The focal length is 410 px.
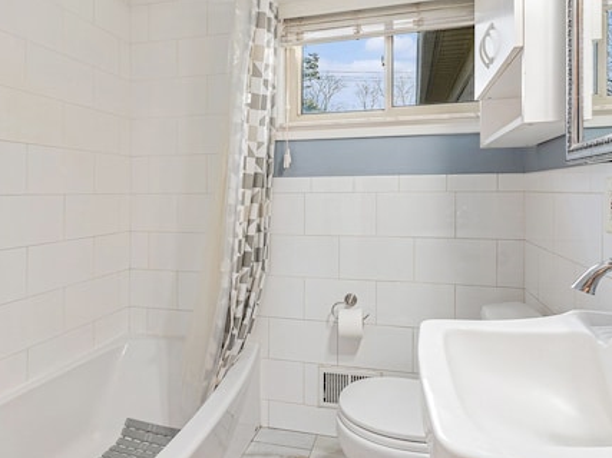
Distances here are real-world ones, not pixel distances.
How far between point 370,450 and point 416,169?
1107 mm

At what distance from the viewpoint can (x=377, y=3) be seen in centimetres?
177

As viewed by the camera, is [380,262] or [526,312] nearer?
[526,312]

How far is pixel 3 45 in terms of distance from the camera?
1.46m

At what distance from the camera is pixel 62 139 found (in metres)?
1.72

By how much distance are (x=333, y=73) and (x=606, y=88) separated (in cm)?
132

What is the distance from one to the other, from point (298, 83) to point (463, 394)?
5.41 feet

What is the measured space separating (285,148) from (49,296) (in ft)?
3.84

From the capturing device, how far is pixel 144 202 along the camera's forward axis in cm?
211

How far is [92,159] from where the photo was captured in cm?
189

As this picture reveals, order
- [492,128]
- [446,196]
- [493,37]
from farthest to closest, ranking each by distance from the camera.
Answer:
[446,196], [492,128], [493,37]

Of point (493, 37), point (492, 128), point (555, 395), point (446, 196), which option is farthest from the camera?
point (446, 196)

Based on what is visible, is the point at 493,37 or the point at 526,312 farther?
the point at 526,312

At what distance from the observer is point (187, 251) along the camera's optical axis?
207 cm

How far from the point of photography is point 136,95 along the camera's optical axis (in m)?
2.09

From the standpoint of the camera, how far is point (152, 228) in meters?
2.11

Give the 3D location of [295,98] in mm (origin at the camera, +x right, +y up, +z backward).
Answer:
(-46, 657, -1988)

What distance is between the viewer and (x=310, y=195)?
1903 mm

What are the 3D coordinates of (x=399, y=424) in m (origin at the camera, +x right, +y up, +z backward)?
(0.29, -0.61, -1.29)

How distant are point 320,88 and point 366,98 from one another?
24cm

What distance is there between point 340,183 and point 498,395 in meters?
1.21

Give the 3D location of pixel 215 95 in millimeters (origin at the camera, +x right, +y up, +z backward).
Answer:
(-438, 660, -1968)

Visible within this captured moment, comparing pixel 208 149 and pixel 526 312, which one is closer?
pixel 526 312
